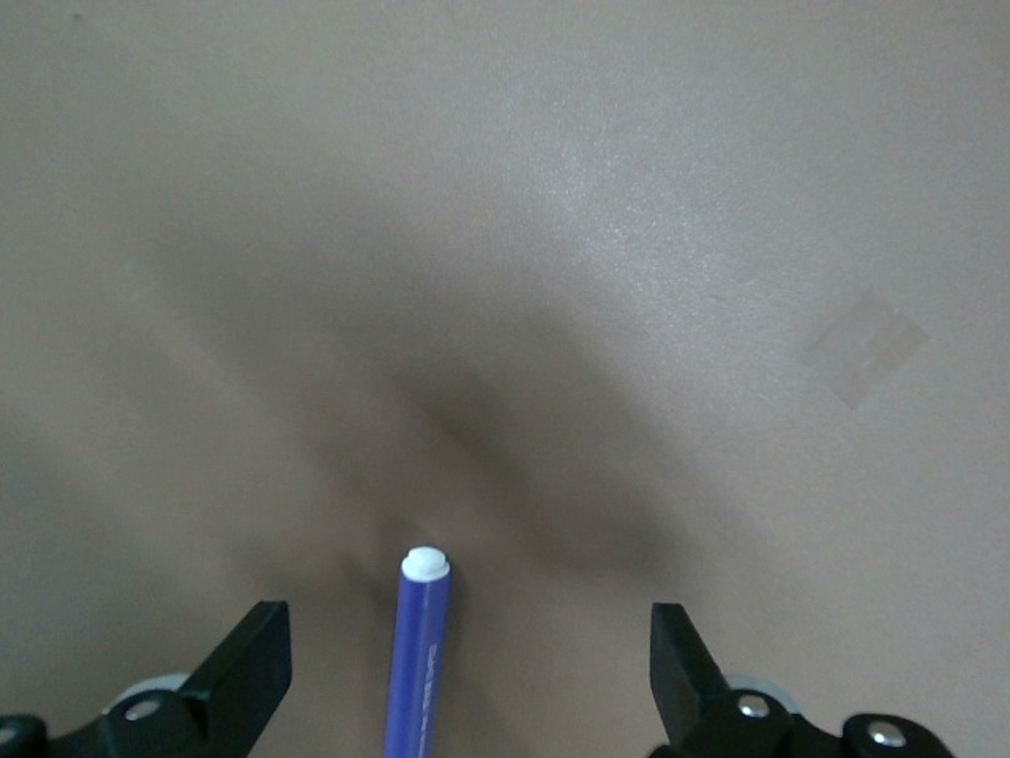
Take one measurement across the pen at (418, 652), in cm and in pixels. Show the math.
Real span: about 1.5 cm
Endpoints: (393, 650), (440, 655)
Span in pixels = sqrt((440 - 393)^2 + (655 - 650)^2) = 47 px
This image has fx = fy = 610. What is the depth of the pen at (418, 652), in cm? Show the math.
Distance = focal length * real span / span in pixels = 610 * 1.5 / 47 = 19.5 cm
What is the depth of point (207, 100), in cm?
17.8
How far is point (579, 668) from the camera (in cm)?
19.7
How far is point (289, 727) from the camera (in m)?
0.211
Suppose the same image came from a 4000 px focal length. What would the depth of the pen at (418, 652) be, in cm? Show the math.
Distance = focal length * real span / span in pixels = 4000 * 1.5 / 47 = 127.7 cm
